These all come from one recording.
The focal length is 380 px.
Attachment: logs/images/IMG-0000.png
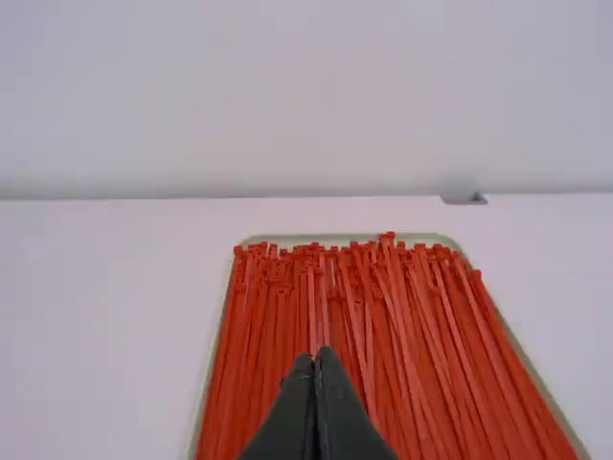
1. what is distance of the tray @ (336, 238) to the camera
The camera is 45.8cm from the tray @ (336, 238).
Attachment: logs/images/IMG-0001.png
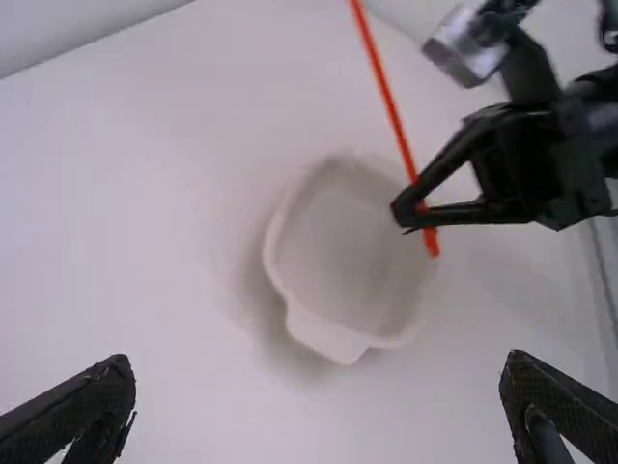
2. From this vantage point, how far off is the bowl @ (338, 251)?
The bowl @ (338, 251) sits about 36.0cm away.
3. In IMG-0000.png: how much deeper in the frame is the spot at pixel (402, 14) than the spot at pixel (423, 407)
It's 19.2cm deeper.
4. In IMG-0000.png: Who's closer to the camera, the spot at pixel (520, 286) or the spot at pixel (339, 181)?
Closer: the spot at pixel (520, 286)
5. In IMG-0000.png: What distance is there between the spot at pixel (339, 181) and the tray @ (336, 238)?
Approximately 15.0cm.
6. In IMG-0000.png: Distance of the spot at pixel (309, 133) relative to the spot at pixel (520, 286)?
Roughly 33.3cm.
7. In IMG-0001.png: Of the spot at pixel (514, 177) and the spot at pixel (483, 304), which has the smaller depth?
The spot at pixel (514, 177), by the look of it.
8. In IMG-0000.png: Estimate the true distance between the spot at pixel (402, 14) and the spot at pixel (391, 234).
It's about 27.4cm.
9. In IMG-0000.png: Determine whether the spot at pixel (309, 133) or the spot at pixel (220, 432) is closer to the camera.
The spot at pixel (220, 432) sits closer.
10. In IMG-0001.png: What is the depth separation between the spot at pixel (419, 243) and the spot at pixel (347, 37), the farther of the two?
Around 27.4cm deeper.
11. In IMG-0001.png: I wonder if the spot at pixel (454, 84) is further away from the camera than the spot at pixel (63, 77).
yep
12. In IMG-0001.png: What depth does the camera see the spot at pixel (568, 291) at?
Depth: 47.0cm.
